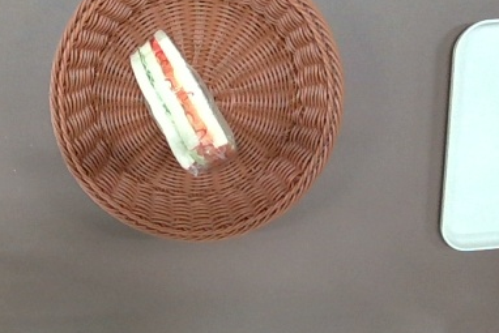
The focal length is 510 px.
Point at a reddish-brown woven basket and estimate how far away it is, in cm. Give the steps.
Location: (252, 34)
Edge pixels: (51, 93), (341, 93)
Span in pixels = 341 − 51 = 290 px
Physical span ≈ 28.7 cm
Depth = focal length × physical span ÷ span in pixels = 510 × 28.7 ÷ 290 = 50.5 cm
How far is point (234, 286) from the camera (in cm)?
62.5
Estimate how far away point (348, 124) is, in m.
0.569
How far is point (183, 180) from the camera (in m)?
0.572
